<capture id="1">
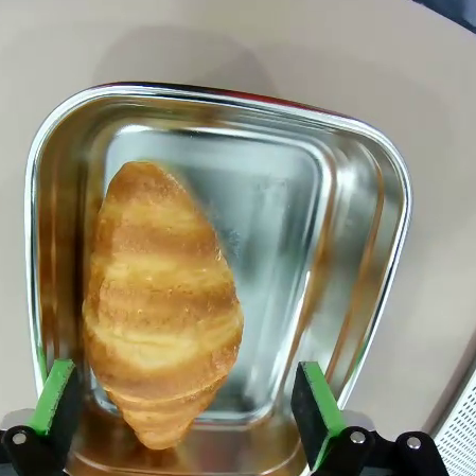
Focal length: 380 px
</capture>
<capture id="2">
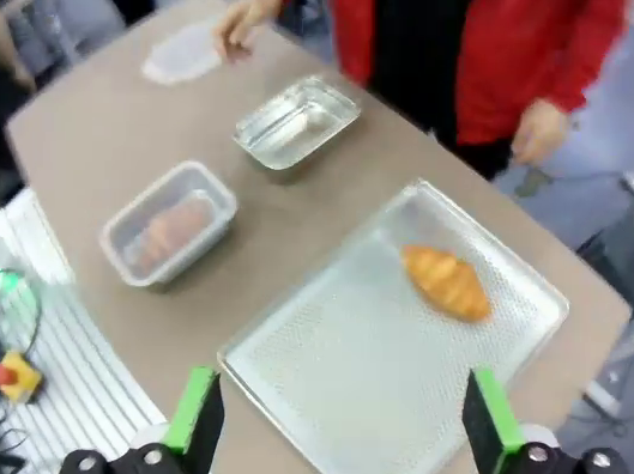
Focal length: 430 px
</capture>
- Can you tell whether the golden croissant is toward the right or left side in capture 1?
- left
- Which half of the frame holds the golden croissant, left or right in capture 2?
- right
